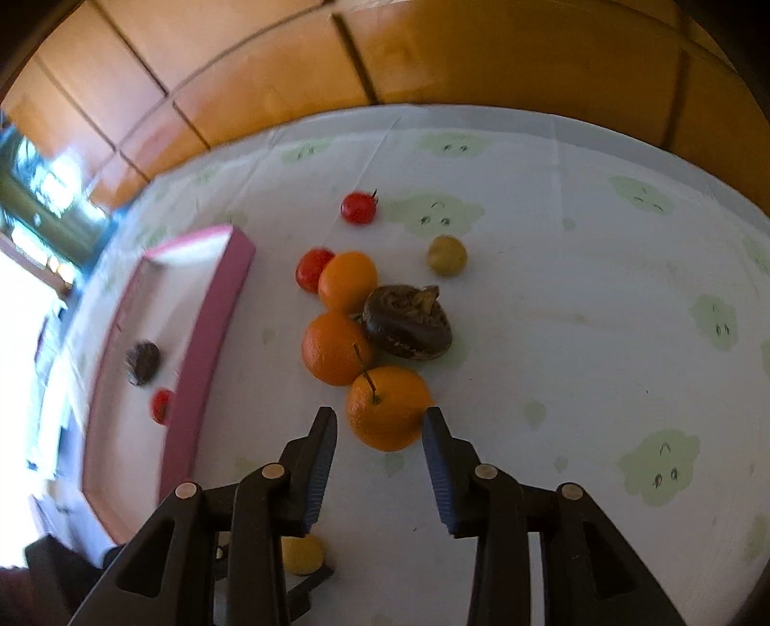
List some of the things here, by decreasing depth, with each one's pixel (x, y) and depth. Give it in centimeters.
red cherry tomato: [357, 207], 19.7 cm
dark brown mushroom: [143, 360], 19.5 cm
red cherry tomato: [308, 270], 18.3 cm
red cherry tomato: [160, 400], 17.1 cm
yellow round fruit: [447, 255], 16.2 cm
orange fruit: [345, 283], 16.2 cm
orange fruit: [334, 347], 14.2 cm
dark brown mushroom: [408, 321], 13.3 cm
orange fruit: [386, 406], 12.3 cm

